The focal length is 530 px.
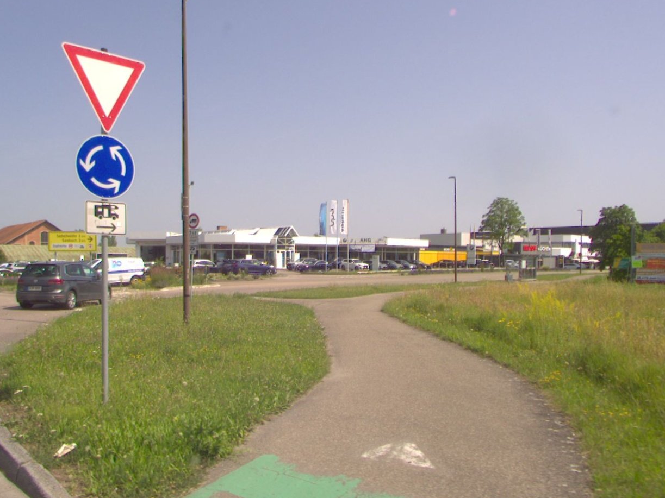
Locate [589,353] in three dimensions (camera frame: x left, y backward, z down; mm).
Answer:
(-3586, -7907, 1431)

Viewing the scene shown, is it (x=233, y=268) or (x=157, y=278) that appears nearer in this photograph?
(x=157, y=278)

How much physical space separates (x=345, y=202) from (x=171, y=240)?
29938 mm

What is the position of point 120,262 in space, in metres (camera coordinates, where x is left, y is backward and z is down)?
(14.01, -33.95, 0.83)

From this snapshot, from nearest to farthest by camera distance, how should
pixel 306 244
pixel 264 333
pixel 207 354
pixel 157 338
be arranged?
pixel 207 354
pixel 157 338
pixel 264 333
pixel 306 244

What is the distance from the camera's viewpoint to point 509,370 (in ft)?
26.9

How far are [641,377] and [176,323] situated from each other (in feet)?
28.4

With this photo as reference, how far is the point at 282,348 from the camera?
930cm

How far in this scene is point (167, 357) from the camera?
7.70 meters

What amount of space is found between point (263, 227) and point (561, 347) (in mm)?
70367

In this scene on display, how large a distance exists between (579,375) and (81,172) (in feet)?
21.5

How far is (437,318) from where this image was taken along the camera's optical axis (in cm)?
1390

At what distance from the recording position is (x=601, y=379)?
711 cm

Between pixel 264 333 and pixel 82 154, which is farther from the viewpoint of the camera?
pixel 264 333

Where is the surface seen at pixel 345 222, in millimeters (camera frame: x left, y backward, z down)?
(-1358, -60348, -2785)

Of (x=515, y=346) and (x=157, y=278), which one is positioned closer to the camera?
(x=515, y=346)

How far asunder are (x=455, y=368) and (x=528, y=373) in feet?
3.38

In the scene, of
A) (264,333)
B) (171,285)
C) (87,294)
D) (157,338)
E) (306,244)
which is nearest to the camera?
(157,338)

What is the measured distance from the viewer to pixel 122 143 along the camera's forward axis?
5039 mm

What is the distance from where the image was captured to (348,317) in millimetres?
15672

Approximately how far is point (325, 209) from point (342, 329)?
165 feet

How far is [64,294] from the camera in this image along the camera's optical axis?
1633 cm

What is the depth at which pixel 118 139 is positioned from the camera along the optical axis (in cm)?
503
